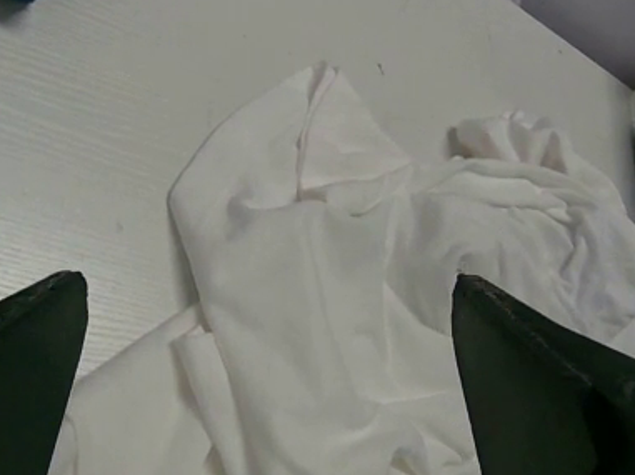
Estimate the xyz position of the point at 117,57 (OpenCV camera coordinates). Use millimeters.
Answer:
(-112, -101, 359)

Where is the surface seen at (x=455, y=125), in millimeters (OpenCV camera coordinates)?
(115, -93, 548)

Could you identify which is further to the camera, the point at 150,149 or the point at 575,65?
the point at 575,65

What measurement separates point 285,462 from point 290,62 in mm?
261

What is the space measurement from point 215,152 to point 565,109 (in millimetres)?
442

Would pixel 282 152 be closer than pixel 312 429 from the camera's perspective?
No

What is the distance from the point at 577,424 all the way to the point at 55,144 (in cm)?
29.9

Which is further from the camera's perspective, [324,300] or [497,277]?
[497,277]

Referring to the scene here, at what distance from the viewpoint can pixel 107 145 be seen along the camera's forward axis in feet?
1.12

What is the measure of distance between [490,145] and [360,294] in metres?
0.19

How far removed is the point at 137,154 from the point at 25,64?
0.07 meters

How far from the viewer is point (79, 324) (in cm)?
14.6

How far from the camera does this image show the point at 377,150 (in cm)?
47.2

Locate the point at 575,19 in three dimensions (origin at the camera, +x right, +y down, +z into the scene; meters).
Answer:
(0.289, -0.245, 0.733)

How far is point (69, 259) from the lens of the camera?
1.031 feet

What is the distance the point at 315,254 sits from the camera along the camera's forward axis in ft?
1.21

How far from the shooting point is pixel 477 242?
0.43 metres

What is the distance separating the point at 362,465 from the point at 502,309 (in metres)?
0.24

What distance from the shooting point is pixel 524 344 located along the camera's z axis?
0.342 ft

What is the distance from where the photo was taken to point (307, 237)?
36.6cm

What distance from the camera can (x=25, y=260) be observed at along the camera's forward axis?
0.30 meters

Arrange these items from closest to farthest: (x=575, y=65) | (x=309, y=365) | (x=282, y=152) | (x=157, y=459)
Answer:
(x=157, y=459) < (x=309, y=365) < (x=282, y=152) < (x=575, y=65)

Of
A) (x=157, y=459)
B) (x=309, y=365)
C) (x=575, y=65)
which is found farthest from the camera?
(x=575, y=65)
